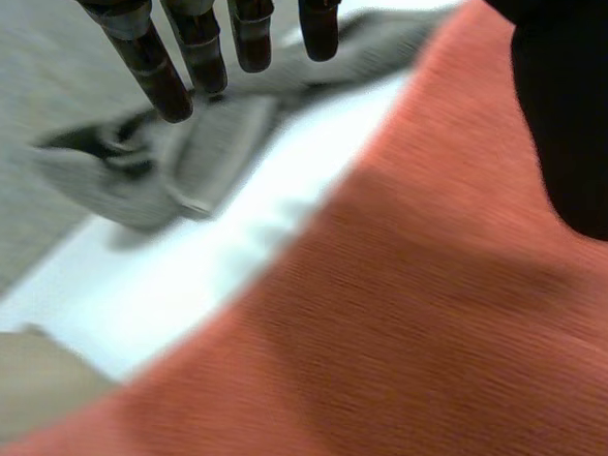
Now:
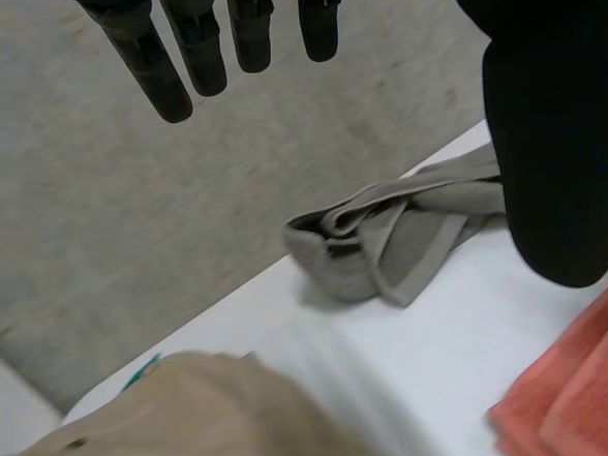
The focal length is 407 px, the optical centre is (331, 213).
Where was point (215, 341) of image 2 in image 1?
[10, 324]
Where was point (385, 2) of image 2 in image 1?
out of view
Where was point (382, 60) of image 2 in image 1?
out of view
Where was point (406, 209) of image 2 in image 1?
[210, 104]
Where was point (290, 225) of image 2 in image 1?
[44, 147]
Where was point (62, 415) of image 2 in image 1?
out of view
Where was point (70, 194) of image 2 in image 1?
out of view
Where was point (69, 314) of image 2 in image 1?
out of view
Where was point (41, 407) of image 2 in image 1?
out of view
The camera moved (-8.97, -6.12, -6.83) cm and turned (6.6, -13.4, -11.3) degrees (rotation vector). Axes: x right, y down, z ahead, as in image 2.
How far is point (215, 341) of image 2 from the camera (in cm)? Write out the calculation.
In image 1: (10, 324)
Lens distortion: small
Corrected for the turn = (10, 324) rotated by (-6.6, 13.4, 11.3) degrees = (119, 306)
Parallax in x = 119 - 215 = -96 px
Pixels from centre = 119 - 331 = -212 px
Depth = (focal length · move right - pixels from centre · move ahead) / parallax = (407 · (-8.97) - (-212) · (-6.83)) / (-96) = (-3650.79 - 1447.96) / (-96) = -5098.75 / (-96) = 53.1 cm
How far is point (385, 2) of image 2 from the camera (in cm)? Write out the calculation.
In image 1: out of view, so can't triangulate
Depth ≈ 64.1 cm
